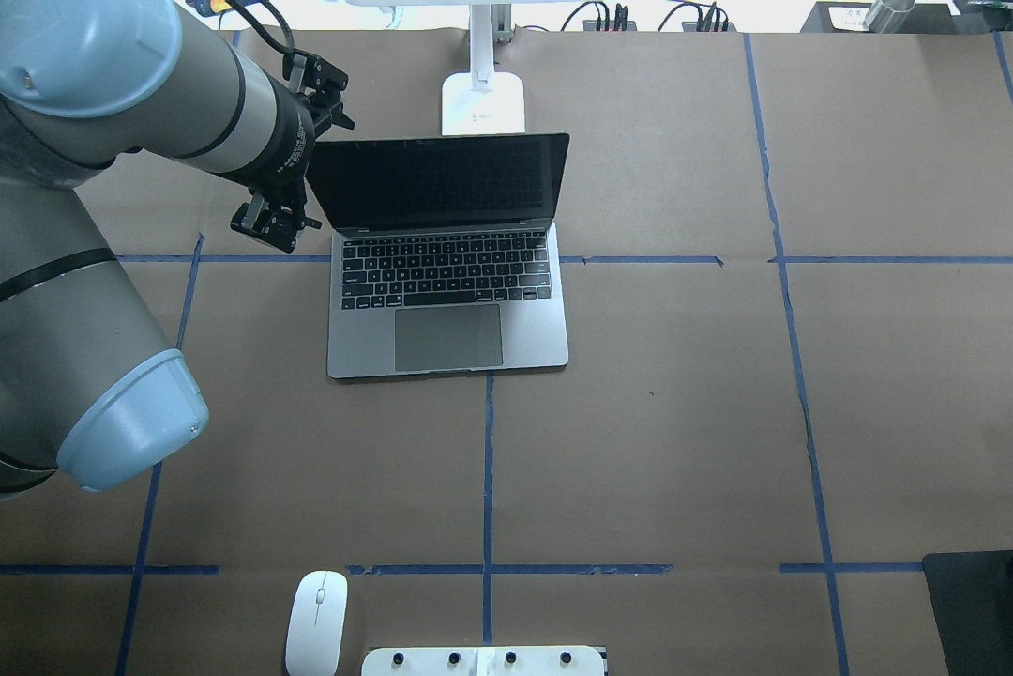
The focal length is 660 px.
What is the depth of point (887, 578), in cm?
75.9
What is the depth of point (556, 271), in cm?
88.5
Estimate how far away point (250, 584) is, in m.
0.746
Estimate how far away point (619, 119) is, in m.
0.980
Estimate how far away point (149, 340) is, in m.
0.343
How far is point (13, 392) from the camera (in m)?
0.320
